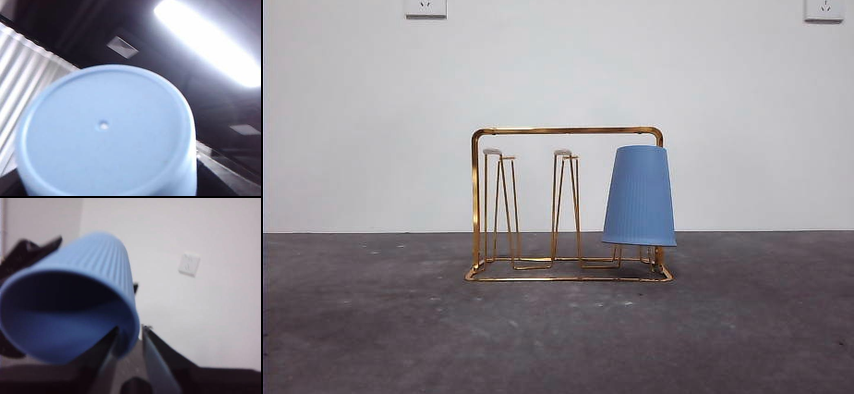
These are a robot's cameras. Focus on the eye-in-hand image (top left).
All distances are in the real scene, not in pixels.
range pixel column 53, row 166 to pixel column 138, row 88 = 3.9cm
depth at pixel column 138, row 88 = 9.6cm
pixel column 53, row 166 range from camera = 7.8cm
